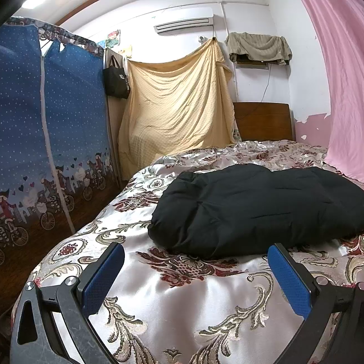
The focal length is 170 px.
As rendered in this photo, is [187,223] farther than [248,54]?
No

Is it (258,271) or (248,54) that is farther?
(248,54)

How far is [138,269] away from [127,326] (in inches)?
3.29

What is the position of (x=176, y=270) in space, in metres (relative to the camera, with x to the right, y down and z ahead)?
(-0.009, 0.118, 0.210)

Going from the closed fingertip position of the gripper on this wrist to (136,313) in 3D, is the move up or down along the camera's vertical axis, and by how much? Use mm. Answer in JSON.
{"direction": "down", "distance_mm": 72}

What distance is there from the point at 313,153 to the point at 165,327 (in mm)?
1326

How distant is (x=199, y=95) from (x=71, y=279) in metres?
1.843

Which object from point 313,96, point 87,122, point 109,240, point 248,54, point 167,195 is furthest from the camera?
point 248,54

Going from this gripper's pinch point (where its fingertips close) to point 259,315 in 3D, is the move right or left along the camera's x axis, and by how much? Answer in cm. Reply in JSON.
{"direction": "right", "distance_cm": 5.8}

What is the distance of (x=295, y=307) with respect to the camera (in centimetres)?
5.5

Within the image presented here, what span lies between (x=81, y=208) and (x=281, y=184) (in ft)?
3.478

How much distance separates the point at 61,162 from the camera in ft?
2.630

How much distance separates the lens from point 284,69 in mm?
1577

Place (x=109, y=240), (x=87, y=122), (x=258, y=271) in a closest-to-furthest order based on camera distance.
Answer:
(x=258, y=271), (x=109, y=240), (x=87, y=122)

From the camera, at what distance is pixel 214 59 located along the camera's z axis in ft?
5.331

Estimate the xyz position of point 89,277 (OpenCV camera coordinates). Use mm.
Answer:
(-49, 47, 69)

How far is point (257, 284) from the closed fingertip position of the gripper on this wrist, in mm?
95

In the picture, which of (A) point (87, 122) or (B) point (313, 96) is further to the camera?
(B) point (313, 96)

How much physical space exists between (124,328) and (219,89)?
6.748 ft

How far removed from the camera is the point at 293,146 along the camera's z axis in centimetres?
125.4

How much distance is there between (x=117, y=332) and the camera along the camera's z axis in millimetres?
96

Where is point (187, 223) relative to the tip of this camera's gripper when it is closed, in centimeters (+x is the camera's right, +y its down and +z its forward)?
(-0.1, 2.4, 15.3)

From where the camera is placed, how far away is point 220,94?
176.7 cm

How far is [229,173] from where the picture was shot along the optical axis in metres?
0.412

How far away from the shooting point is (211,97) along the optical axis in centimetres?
162.8

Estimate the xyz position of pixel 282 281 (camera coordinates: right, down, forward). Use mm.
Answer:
(59, 58, 76)

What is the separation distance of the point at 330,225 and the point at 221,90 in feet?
6.290
